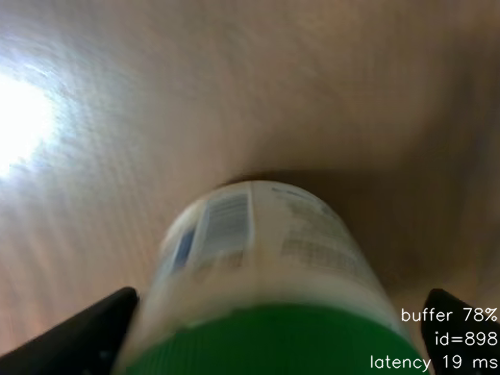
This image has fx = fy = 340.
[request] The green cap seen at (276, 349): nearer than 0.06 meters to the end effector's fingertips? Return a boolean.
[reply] True
